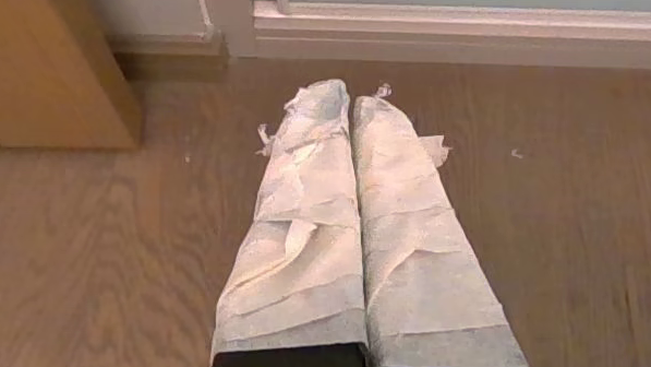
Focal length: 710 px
Prompt: For this image, determine the depth of pixel (53, 294). [centimetres] Format: JSON
Response: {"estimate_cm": 73.8}

Prompt: What's the distance to pixel (611, 204) from the camera position? [centimetres] Format: JSON
Response: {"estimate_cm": 77.6}

Prompt: What's the distance to pixel (51, 319) from the camera position? [centimetres] Format: JSON
Response: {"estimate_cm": 72.9}

Prompt: How far apart, point to point, are pixel (611, 204) and pixel (128, 357)? [centimetres] Format: JSON
Response: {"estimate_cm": 52.8}

Prompt: Work out how far pixel (554, 217) is from the camera's viewpoint. [centimetres] Format: JSON
Response: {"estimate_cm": 77.0}

